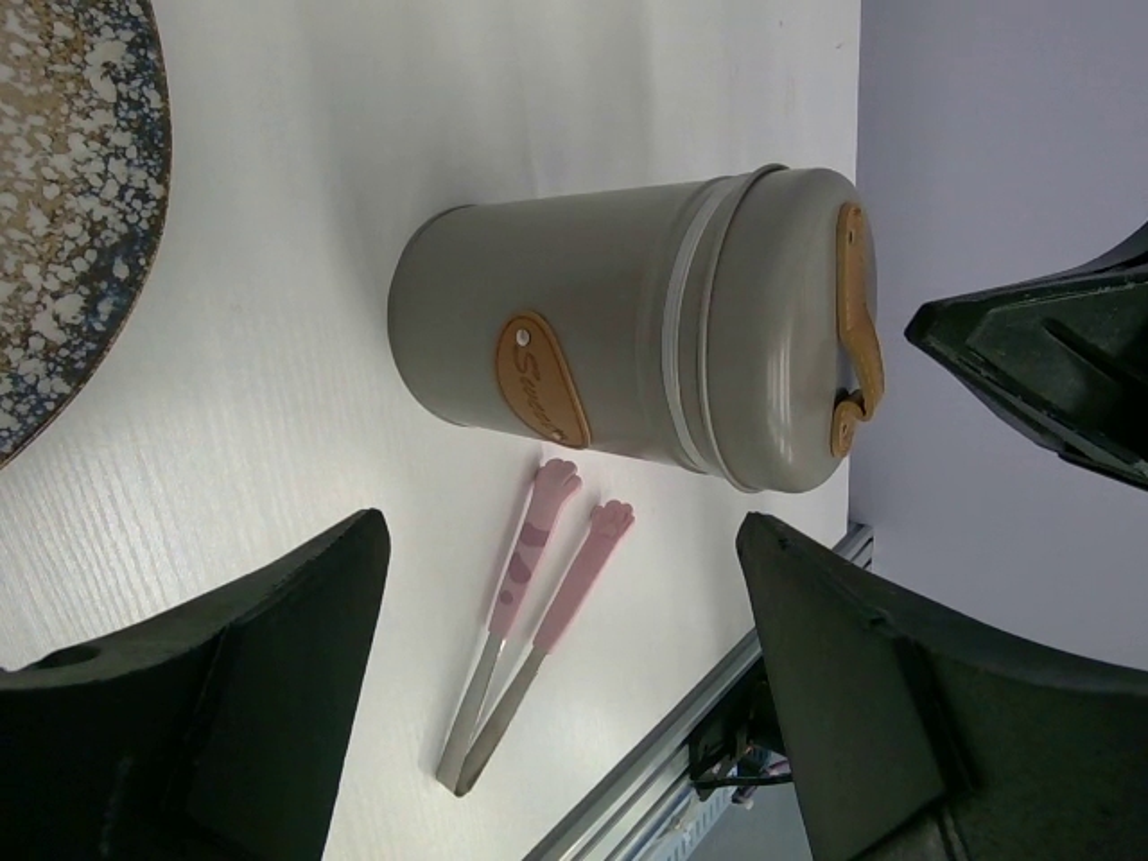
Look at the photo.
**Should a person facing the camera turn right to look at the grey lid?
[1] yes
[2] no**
2

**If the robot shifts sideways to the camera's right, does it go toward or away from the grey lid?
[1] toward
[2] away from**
1

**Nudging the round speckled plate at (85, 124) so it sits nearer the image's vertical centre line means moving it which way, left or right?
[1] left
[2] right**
2

